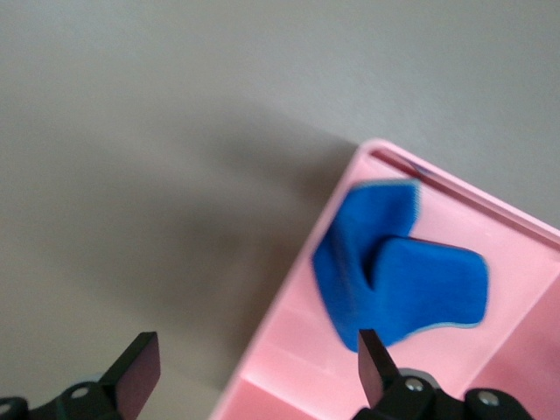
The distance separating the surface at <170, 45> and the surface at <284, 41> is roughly 11.6 centimetres.
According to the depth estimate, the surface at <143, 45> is 33.9 centimetres from the camera.
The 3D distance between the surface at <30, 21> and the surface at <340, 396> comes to 53.0 centimetres.
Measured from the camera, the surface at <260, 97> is 33.3 centimetres away.
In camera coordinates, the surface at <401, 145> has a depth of 32.2 centimetres.
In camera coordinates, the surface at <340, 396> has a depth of 38.8 centimetres.
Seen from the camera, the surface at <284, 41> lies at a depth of 31.7 centimetres.
